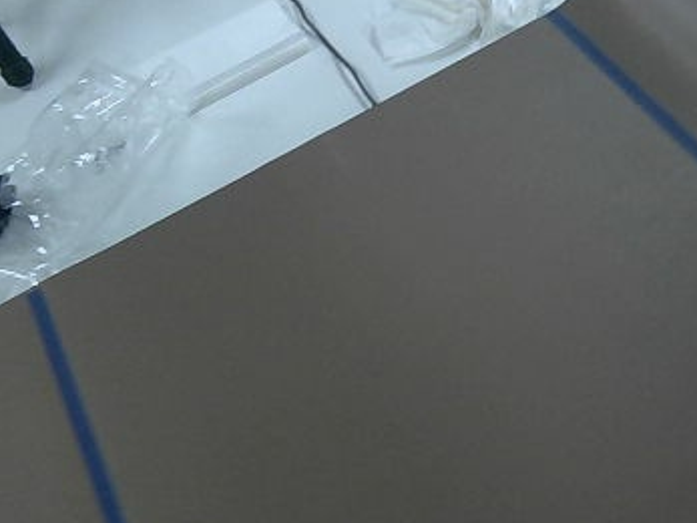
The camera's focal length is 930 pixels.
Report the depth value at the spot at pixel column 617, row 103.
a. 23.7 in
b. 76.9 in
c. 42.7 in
a. 23.7 in
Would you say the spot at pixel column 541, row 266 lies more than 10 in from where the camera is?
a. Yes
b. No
a. Yes
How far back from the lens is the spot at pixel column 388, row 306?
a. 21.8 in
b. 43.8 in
a. 21.8 in
